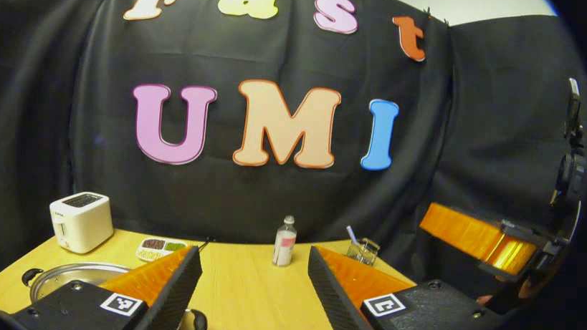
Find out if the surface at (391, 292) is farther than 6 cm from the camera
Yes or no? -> yes
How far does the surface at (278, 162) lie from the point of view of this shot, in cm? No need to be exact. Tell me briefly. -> 75 cm or so.
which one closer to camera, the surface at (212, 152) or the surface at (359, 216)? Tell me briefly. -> The surface at (212, 152) is the nearer one.
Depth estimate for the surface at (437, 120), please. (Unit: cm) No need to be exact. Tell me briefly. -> About 81 cm from the camera.
